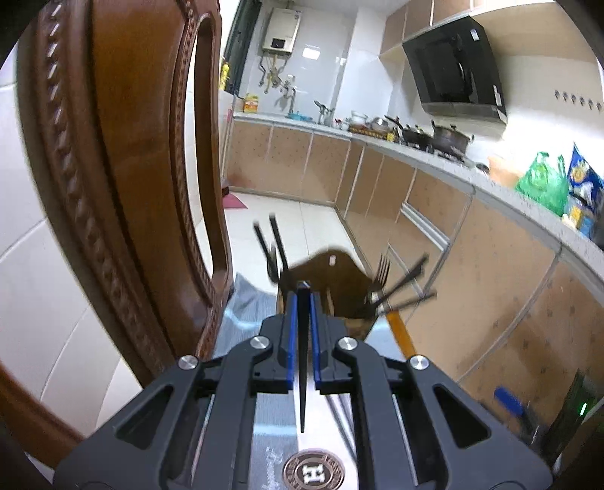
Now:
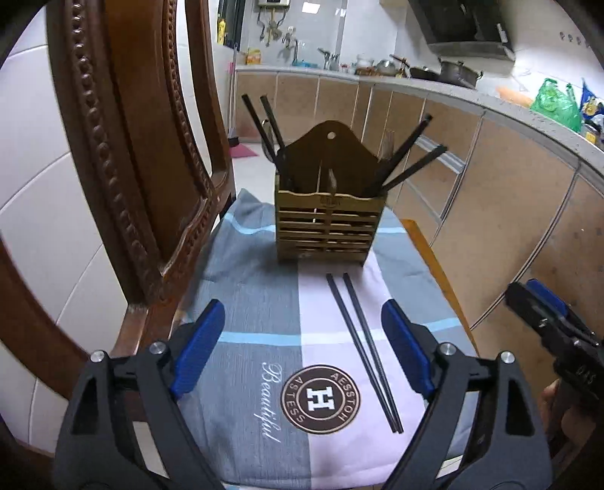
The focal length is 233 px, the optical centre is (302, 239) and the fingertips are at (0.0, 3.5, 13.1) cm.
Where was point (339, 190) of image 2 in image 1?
[335, 314]
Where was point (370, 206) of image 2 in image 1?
[362, 327]
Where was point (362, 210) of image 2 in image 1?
[354, 330]
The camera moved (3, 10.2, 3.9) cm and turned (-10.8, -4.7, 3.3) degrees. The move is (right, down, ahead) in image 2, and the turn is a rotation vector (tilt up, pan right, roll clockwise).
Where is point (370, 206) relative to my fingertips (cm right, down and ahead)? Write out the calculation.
Match in image 1: (362, 327)
Lens distortion: too large to triangulate
Estimated depth ≈ 28.2 cm
Right of the camera ≈ 8.5 cm
Down from the camera ≈ -4.2 cm
Offset = (right, down, depth) − fingertips = (8.5, -4.2, 28.2) − (0.0, 3.5, 13.1) = (8.5, -7.7, 15.1) cm
Between the fingers? no
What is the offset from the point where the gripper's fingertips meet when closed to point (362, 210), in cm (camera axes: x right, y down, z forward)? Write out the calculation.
Match in image 1: (354, 330)
Lens distortion: too large to triangulate
Estimated depth ≈ 28.6 cm
Right of the camera ≈ 7.6 cm
Down from the camera ≈ -3.7 cm
Offset = (right, down, depth) − fingertips = (7.6, -3.7, 28.6) − (0.0, 3.5, 13.1) = (7.6, -7.2, 15.5) cm
Between the fingers? no
